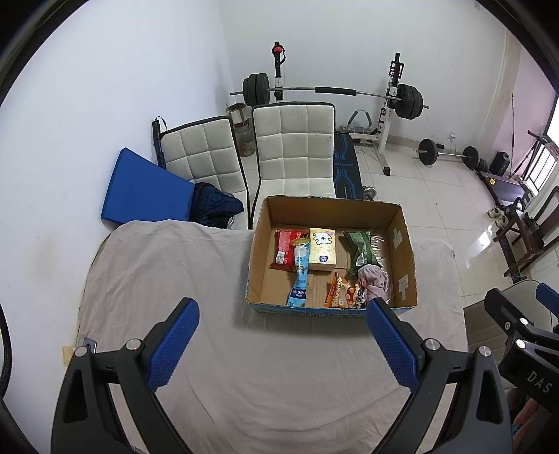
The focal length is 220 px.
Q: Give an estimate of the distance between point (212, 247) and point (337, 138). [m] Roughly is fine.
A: ~1.61 meters
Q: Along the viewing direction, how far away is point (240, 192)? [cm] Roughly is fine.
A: ~110 centimeters
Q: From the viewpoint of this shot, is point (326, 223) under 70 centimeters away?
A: Yes
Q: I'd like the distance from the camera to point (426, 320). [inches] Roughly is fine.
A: ~16 inches
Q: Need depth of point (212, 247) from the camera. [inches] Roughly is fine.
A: ~22 inches
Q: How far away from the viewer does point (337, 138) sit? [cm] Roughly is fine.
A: ~170 centimeters
